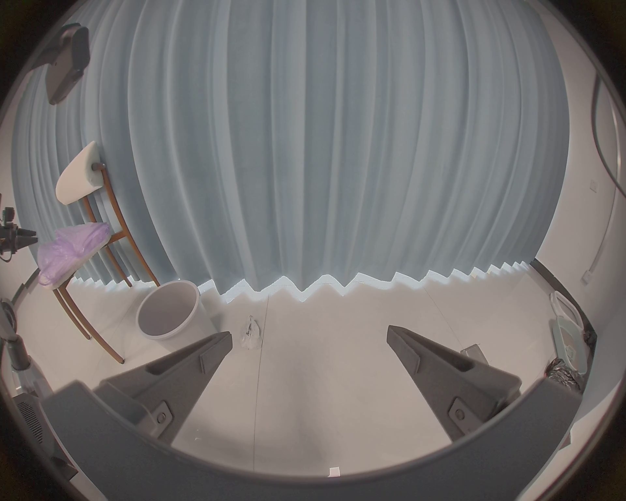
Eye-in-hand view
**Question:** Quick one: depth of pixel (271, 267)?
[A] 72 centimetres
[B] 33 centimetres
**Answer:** [A] 72 centimetres

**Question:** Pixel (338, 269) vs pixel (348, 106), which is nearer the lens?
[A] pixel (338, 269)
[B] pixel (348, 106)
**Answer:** [B] pixel (348, 106)

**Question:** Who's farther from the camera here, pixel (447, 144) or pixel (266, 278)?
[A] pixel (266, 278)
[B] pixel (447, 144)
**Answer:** [A] pixel (266, 278)

